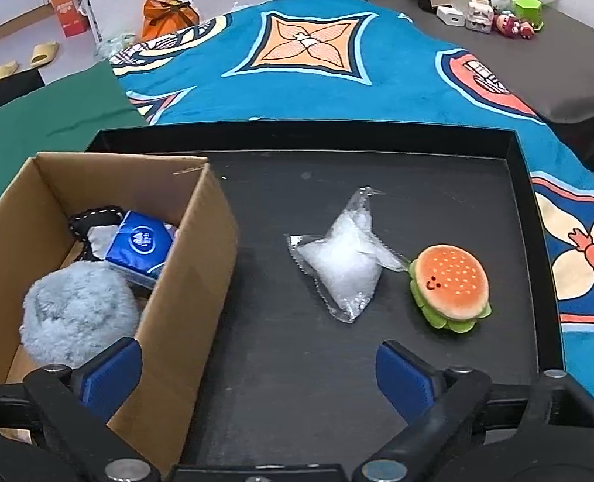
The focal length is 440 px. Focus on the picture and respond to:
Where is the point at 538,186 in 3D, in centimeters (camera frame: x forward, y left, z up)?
(34.7, -21.6, 4.7)

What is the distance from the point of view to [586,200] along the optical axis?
335mm

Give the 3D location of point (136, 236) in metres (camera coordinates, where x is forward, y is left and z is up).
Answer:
(0.285, 0.109, 0.003)

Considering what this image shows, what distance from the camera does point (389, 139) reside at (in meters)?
0.38

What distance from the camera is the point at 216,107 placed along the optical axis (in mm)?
478

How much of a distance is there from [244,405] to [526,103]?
0.47 metres

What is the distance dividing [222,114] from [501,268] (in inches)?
12.98

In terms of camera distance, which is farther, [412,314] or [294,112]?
[294,112]

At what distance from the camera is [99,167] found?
0.921ft

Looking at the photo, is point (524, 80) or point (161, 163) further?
point (524, 80)

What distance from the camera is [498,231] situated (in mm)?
324

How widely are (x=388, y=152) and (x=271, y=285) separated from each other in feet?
0.54

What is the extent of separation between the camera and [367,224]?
0.987 ft

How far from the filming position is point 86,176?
0.29m

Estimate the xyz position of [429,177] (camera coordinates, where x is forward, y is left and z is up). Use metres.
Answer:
(0.363, -0.115, 0.054)

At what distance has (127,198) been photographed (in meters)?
0.30

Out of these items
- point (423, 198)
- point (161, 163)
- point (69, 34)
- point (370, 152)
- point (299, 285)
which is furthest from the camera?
point (69, 34)

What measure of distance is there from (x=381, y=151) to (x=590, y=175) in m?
0.21

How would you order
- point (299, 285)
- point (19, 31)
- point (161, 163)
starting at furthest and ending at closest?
point (19, 31) > point (299, 285) > point (161, 163)

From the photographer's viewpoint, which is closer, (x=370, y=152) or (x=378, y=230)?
(x=378, y=230)

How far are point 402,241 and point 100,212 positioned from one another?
0.23 metres

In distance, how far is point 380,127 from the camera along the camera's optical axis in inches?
14.45

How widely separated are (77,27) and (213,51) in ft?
5.59
